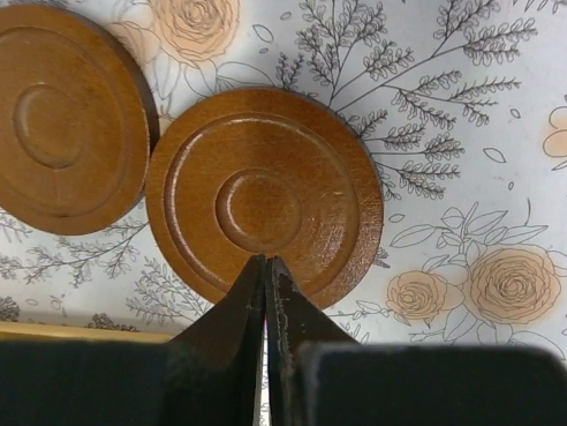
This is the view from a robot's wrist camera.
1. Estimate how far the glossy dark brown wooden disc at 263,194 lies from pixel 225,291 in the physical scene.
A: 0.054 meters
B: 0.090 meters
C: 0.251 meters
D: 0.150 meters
A
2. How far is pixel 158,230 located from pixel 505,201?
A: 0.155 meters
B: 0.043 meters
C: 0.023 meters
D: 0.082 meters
A
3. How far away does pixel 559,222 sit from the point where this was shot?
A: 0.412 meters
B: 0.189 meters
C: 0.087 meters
B
